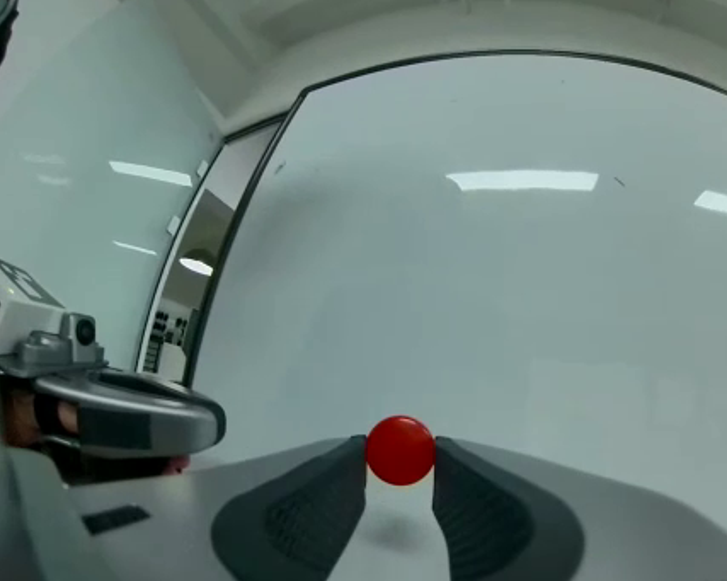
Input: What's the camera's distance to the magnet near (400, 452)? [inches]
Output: 3.7
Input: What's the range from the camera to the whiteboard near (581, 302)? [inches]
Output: 5.5
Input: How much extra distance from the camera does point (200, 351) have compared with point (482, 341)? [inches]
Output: 4.6
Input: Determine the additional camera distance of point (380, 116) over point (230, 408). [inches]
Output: 2.3
